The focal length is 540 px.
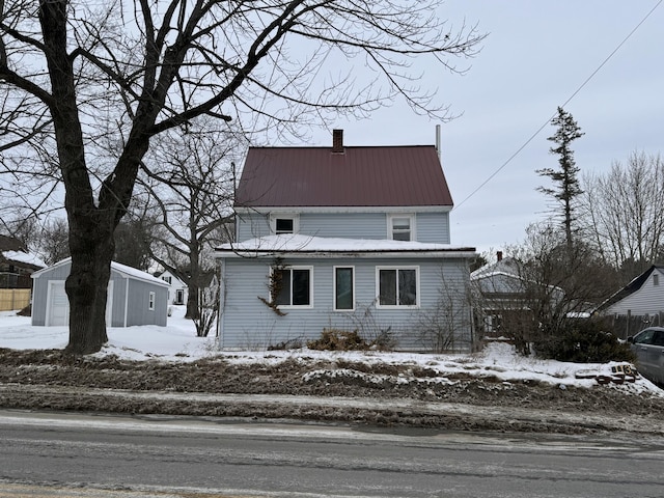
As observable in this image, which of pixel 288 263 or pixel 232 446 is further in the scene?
pixel 288 263

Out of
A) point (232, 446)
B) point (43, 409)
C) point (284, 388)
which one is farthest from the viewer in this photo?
point (284, 388)

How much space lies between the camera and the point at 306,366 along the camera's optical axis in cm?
1208

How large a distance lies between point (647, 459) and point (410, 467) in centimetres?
300

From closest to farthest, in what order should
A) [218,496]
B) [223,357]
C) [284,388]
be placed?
[218,496], [284,388], [223,357]

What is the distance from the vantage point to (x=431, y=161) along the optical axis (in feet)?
80.0

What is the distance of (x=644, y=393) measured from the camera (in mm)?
10594

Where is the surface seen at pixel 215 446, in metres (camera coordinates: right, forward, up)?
(-1.35, 6.22, -2.29)

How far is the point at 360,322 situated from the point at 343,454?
11661mm

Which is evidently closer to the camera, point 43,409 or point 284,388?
point 43,409

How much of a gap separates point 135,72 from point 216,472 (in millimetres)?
8775

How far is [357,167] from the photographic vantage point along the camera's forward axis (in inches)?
949

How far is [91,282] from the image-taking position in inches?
516

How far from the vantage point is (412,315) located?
17672 mm

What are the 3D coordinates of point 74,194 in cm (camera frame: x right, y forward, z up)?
(-613, 1273, 129)

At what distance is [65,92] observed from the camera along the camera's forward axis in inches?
485

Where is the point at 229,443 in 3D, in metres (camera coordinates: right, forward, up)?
(-1.22, 6.40, -2.32)

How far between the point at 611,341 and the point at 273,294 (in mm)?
9923

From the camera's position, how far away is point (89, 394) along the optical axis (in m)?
9.43

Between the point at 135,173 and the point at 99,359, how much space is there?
4626mm

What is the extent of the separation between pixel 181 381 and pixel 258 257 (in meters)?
7.28

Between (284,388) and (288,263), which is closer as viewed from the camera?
(284,388)

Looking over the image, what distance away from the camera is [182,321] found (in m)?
44.2
